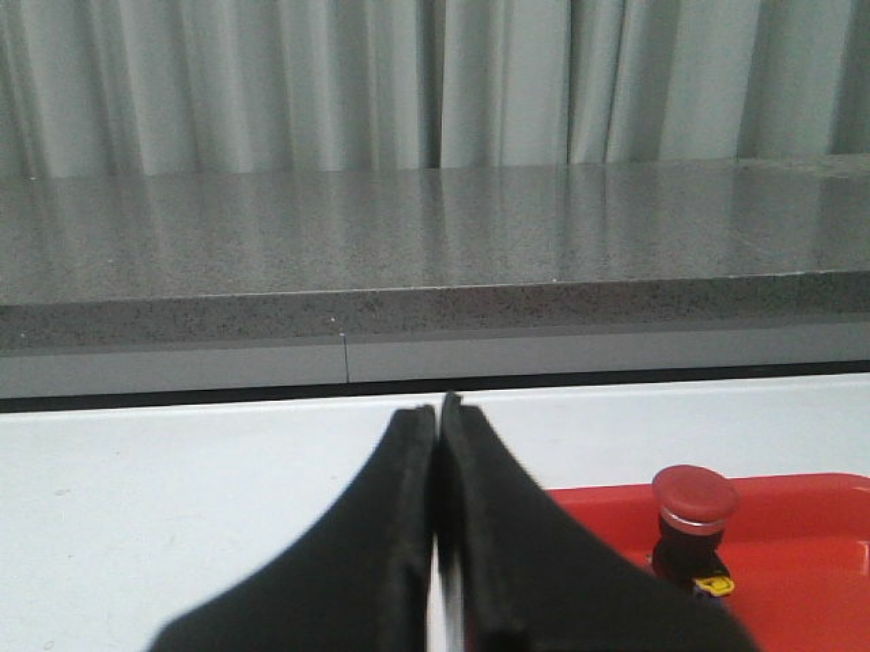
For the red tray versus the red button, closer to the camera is the red button.
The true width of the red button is 4 cm.
